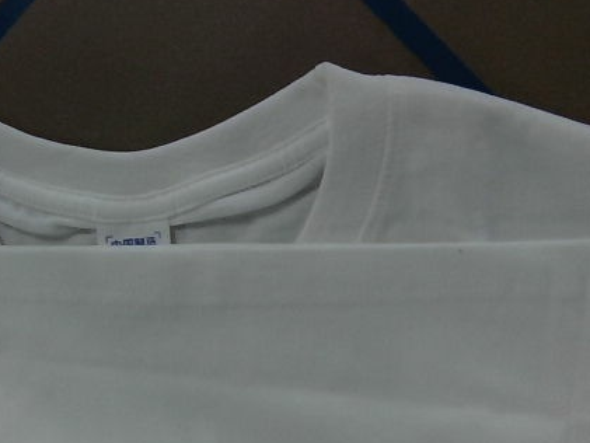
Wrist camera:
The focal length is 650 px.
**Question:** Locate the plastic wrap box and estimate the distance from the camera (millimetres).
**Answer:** Can't see any plastic wrap box

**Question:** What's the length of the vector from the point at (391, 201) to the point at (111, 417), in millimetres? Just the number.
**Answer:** 142

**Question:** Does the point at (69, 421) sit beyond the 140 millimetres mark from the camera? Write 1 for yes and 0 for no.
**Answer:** 1

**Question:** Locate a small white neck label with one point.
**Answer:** (136, 240)

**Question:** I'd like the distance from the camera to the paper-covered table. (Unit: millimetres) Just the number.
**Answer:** Not found

